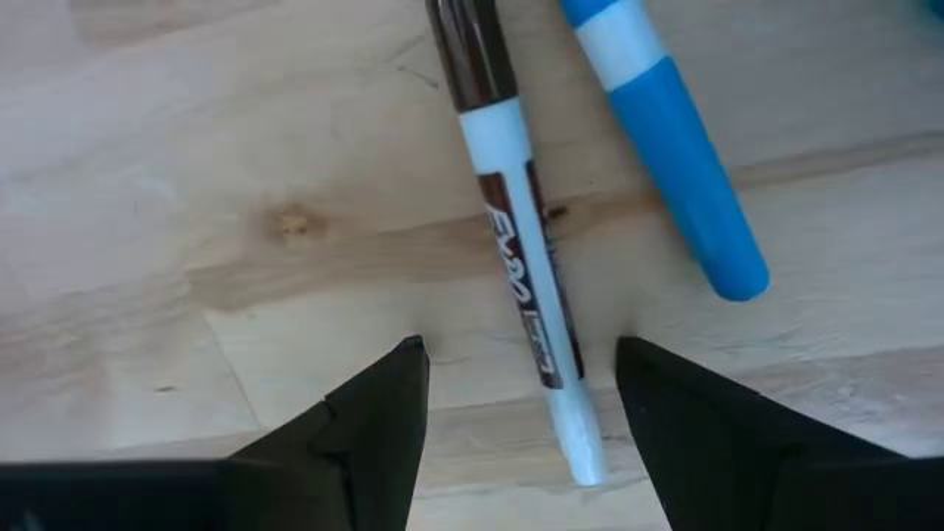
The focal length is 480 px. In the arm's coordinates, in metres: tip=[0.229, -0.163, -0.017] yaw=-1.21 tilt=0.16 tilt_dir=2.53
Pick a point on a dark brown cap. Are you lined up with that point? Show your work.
Dark brown cap: pixel (474, 56)
Going straight down, the gripper lands at: (520, 353)
Offset right in the picture: about -0.010 m
Offset up in the picture: about 0.062 m
Picture right, in the arm's axes = (cos(yaw), sin(yaw)) = (cos(-1.21), sin(-1.21)) = (0.353, -0.936)
Picture up, in the arm's axes = (-sin(yaw), cos(yaw)) = (0.936, 0.353)
Move = offset right * picture right + offset up * picture up = -0.010 * (0.353, -0.936) + 0.062 * (0.936, 0.353) = (0.055, 0.031) m
Target = tip + move = (0.229, -0.163) + (0.055, 0.031) = (0.284, -0.132) m
Distance to move = sqrt(0.055^2 + 0.031^2) = 0.063 m
Lined up (within 0.02 m)? 0.063 >= 0.02, so no
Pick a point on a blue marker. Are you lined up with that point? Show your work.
Blue marker: pixel (671, 162)
Going straight down, the gripper lands at: (520, 353)
Offset right in the picture: about 0.025 m
Offset up in the picture: about 0.046 m
Picture right, in the arm's axes = (cos(yaw), sin(yaw)) = (cos(-1.21), sin(-1.21)) = (0.353, -0.936)
Picture up, in the arm's axes = (-sin(yaw), cos(yaw)) = (0.936, 0.353)
Move = offset right * picture right + offset up * picture up = 0.025 * (0.353, -0.936) + 0.046 * (0.936, 0.353) = (0.052, -0.007) m
Target = tip + move = (0.229, -0.163) + (0.052, -0.007) = (0.281, -0.170) m
Distance to move = sqrt(0.052^2 + (-0.007)^2) = 0.052 m
Lined up (within 0.02 m)? 0.052 >= 0.02, so no
